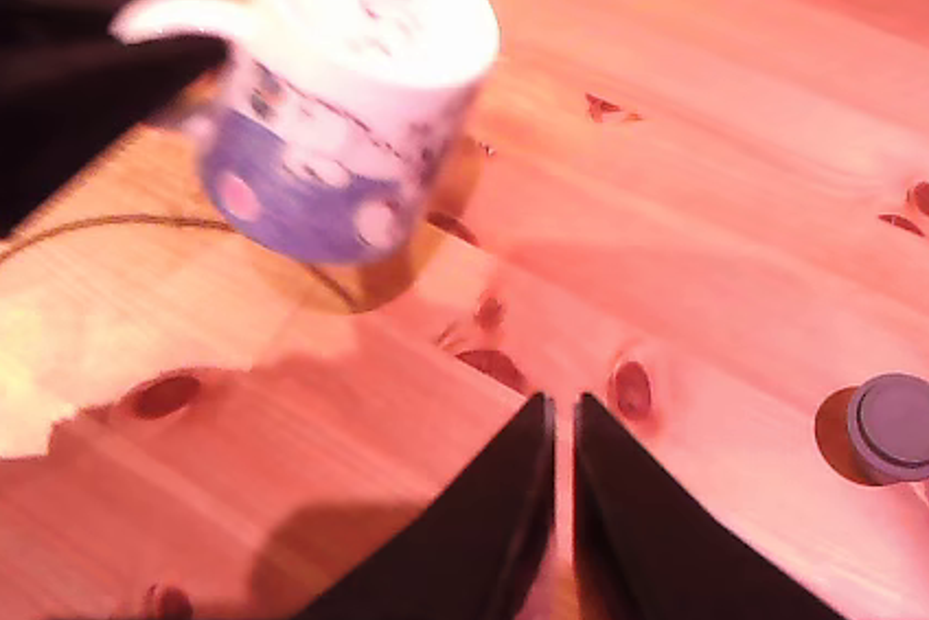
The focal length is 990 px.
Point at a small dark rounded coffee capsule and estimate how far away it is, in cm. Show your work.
Position in the image: (905, 428)
Endpoints: (899, 373), (906, 480)
Size in pixels = sqrt((906 - 899)**2 + (480 - 373)**2) = 107 px
Real size ~ 3.5 cm
Depth = focal length * real size / size in pixels = 990 * 3.5 / 107 = 32.4 cm
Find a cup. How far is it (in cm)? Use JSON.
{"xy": [364, 33], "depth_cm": 28.4}
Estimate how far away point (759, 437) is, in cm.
37.6
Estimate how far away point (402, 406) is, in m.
0.393
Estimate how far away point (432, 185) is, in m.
0.324
